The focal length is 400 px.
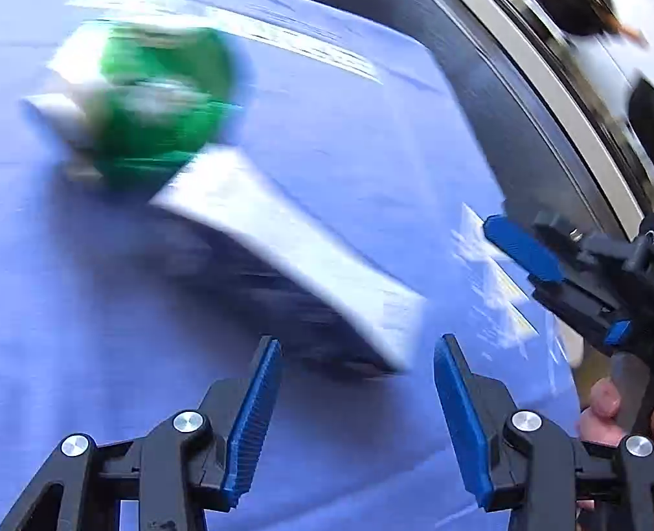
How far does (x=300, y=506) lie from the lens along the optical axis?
0.173 metres

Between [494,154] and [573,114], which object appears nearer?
[573,114]

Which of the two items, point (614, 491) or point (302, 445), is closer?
point (614, 491)

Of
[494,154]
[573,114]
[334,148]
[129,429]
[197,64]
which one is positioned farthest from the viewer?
[494,154]

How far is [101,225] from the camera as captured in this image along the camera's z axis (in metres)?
0.166

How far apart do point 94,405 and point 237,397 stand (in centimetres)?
9.1

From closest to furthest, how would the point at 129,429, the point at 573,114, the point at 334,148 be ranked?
the point at 129,429, the point at 334,148, the point at 573,114

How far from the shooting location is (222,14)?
0.923ft

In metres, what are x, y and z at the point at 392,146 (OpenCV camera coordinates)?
(0.058, -0.106, 0.339)

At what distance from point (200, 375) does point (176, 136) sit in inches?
4.26

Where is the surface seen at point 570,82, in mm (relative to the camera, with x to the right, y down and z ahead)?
(477, -358, 612)

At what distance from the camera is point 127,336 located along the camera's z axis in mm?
157

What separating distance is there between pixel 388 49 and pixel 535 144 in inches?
14.20

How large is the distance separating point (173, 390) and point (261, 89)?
21.7cm

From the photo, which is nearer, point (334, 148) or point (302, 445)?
point (302, 445)

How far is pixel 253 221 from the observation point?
160 mm

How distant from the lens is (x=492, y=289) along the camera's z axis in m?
0.342

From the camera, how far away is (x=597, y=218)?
587mm

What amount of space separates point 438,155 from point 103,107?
323 millimetres

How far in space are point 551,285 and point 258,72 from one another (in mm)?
256

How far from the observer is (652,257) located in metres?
0.130

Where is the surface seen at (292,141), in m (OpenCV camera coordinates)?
(-0.025, -0.086, 0.267)

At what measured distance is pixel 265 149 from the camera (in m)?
0.249
